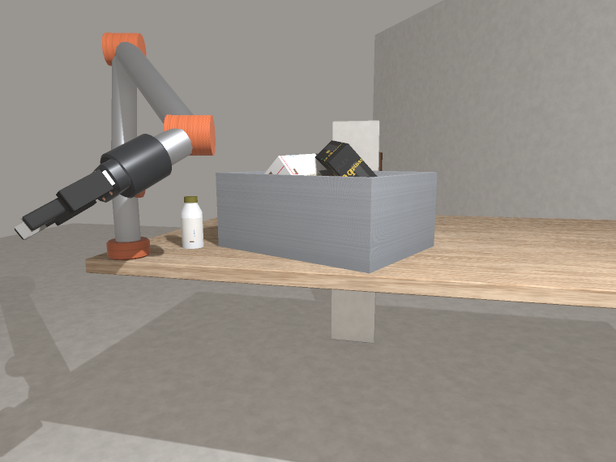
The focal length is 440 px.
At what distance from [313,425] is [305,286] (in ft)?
3.32

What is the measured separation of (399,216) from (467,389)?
1.31 m

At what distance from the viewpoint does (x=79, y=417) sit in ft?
5.46

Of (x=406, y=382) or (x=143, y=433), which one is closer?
(x=143, y=433)

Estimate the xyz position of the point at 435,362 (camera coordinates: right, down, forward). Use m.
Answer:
(0.606, 0.625, 2.099)

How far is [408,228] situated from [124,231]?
57.8 centimetres

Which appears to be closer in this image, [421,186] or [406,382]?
[421,186]

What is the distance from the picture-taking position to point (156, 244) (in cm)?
105.6

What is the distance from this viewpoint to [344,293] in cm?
230.5

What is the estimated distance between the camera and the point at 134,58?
848 millimetres

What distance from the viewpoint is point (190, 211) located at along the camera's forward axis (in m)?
0.99

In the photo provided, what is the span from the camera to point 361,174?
0.90 meters

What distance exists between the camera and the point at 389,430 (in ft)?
5.19

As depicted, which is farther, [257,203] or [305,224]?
[257,203]

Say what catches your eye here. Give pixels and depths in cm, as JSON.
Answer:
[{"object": "bottle", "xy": [191, 224], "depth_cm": 99.6}]

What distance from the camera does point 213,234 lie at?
1183 millimetres

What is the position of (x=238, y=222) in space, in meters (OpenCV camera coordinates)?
(-0.153, -0.019, 0.979)

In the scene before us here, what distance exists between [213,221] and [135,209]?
19.87 inches
